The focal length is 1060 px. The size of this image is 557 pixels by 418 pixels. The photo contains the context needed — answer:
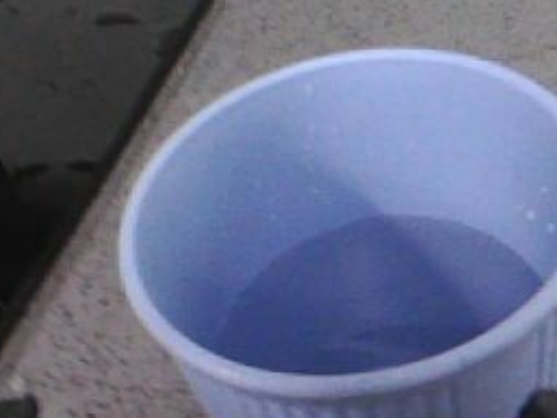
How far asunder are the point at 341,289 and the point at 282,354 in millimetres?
19

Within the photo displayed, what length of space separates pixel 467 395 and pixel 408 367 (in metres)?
0.01

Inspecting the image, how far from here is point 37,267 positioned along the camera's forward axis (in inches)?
13.20

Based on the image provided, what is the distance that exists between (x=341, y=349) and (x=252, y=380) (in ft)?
0.26

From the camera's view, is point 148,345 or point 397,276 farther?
point 148,345

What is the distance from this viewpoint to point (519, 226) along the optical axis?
212 mm

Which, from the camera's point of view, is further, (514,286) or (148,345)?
(148,345)

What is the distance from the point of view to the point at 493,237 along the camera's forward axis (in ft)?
0.72

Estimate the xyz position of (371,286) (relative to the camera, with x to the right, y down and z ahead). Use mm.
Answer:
(21, 17, 233)

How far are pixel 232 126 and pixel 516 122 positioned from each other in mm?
55

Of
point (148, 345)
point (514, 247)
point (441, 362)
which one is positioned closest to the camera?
point (441, 362)

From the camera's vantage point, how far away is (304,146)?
0.22m

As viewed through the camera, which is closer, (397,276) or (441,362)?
(441,362)

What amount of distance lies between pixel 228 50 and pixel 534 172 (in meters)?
0.23

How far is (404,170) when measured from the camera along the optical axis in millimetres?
222

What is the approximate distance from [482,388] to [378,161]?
73 mm

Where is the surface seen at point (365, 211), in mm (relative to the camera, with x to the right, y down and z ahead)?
(19, 0, 228)

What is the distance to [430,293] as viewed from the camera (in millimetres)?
231

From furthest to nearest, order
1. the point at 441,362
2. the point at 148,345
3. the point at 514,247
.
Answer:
1. the point at 148,345
2. the point at 514,247
3. the point at 441,362

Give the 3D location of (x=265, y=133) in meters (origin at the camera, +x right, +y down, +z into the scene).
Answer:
(-0.003, -0.015, 0.215)

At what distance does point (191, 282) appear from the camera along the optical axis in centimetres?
20.5

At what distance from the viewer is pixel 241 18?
0.42 meters

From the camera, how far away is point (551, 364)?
6.76 inches
